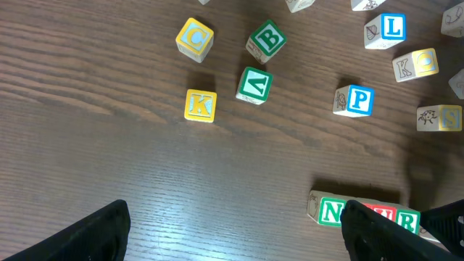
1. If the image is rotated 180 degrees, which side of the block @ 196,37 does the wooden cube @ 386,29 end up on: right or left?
left
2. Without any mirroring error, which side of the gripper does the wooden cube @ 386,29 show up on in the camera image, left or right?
right
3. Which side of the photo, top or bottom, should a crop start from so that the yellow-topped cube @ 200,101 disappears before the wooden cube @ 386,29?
bottom
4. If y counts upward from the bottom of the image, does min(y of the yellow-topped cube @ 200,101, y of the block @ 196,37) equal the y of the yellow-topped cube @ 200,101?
yes
